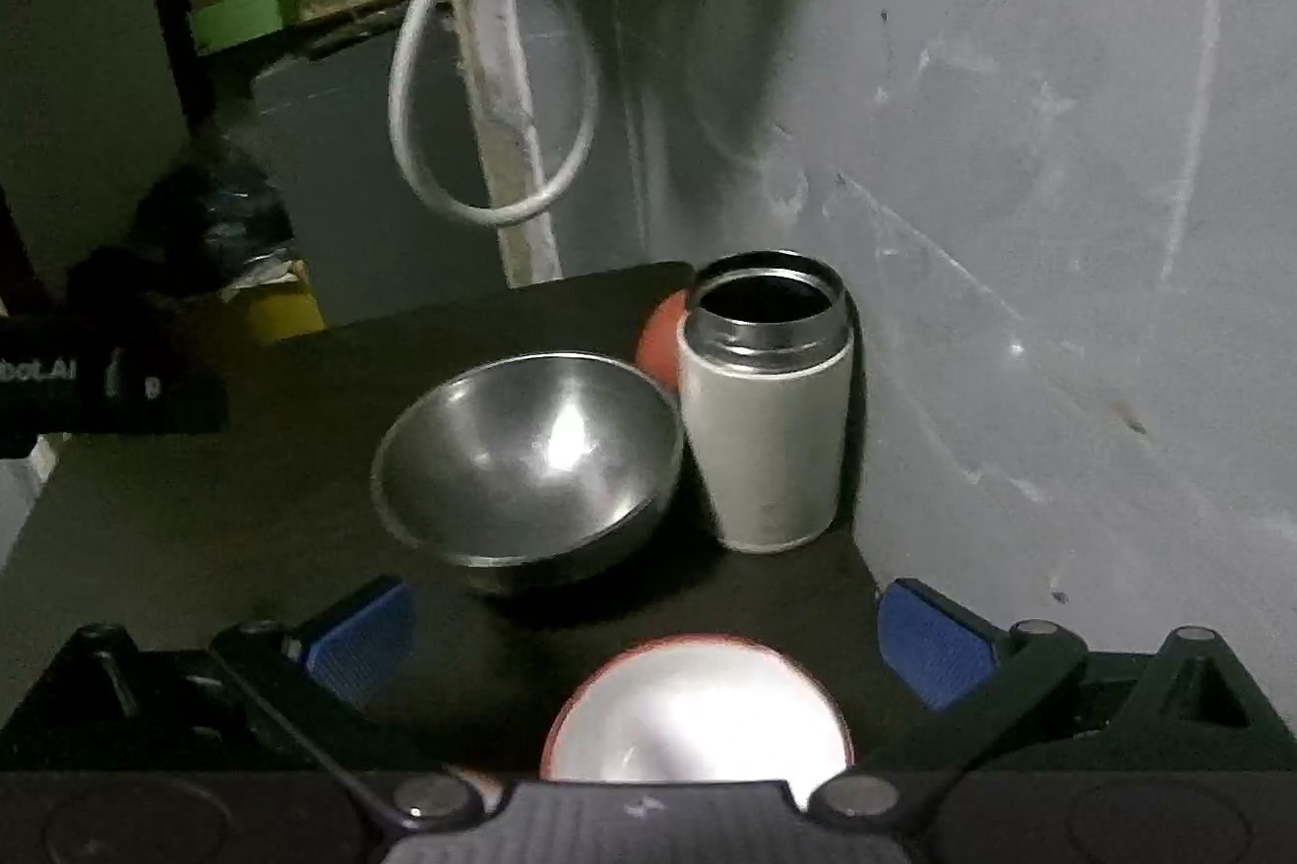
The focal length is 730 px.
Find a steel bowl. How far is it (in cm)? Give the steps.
Location: (530, 472)
Opposite edges: (374, 503), (683, 441)
Span in pixels = √((683 - 374)² + (503 - 441)²) = 315 px
Actual span ≈ 12.4 cm
Depth = focal length × actual span / span in pixels = 730 × 12.4 / 315 = 28.7 cm
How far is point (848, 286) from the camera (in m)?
0.258
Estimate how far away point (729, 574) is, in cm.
28.6
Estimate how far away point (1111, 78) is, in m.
0.108
